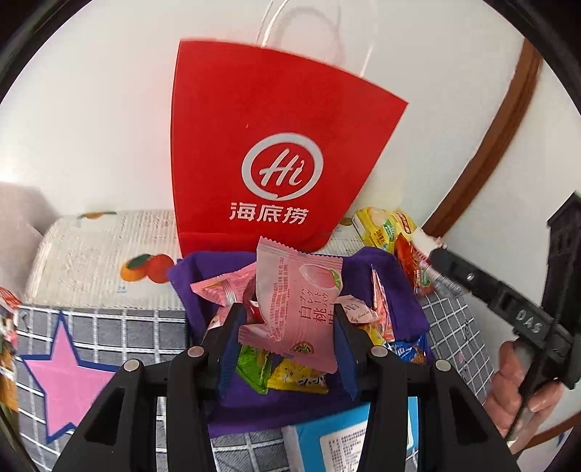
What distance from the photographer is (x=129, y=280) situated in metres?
0.247

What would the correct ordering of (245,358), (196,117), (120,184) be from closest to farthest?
(196,117) < (245,358) < (120,184)

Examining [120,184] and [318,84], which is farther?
[120,184]

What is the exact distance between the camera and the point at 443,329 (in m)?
0.345

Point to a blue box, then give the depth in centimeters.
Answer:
(349, 432), 15.6 centimeters

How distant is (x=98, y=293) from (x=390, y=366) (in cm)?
32.4

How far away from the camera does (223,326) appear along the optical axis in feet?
0.324

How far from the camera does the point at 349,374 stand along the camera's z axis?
7.5 cm

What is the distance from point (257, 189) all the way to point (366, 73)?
0.828 feet

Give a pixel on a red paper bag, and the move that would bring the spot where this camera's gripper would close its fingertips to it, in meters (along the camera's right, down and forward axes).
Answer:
(269, 160), offset (-0.016, -0.124, 0.075)

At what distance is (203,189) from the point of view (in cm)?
21.8

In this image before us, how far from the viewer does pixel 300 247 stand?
1.100 ft

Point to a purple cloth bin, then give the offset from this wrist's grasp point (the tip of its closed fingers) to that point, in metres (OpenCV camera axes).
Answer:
(396, 276), offset (0.187, 0.007, 0.216)

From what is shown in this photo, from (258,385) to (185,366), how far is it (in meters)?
0.173

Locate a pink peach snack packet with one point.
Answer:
(294, 309)

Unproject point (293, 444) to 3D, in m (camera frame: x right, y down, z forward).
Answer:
(0.007, 0.180, 0.151)

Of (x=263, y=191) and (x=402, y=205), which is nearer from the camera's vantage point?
(x=263, y=191)

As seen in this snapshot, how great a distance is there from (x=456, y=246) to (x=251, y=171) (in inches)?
26.48

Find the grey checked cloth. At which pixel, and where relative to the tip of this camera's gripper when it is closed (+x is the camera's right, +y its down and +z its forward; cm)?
(109, 327), offset (-21.2, 5.6, 6.4)

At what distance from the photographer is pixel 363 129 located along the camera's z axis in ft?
0.637

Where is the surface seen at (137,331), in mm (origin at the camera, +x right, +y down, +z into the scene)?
(-175, 93, 208)

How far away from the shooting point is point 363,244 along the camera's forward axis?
43.3cm
